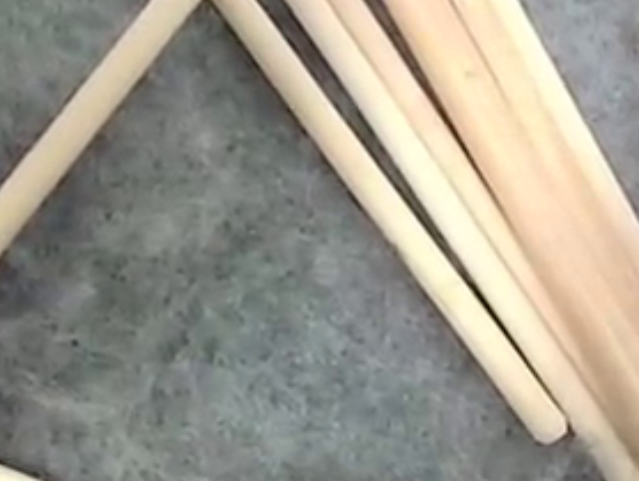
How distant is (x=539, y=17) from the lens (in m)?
0.190

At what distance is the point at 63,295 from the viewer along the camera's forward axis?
6.20 inches

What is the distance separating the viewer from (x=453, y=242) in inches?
6.62

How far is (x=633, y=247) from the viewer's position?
0.566 feet

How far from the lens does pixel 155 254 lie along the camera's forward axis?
0.532ft

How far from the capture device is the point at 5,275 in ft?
0.515

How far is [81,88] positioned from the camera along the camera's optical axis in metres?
0.164

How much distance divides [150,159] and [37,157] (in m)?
0.017

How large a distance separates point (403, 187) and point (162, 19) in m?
0.047

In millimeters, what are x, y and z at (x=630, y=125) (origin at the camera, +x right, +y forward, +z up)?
(55, 186, 20)

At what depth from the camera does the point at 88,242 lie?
16.1 centimetres

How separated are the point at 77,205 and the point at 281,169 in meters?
0.033

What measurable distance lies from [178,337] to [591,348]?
2.60 inches

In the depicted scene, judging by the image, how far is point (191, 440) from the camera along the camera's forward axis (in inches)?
6.06

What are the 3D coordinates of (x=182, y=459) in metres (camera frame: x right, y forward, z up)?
(-0.020, 0.153, -0.033)

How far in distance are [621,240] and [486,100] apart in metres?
0.033

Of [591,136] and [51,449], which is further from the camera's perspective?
[591,136]

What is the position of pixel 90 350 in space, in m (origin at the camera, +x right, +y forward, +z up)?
(-0.034, 0.156, -0.017)
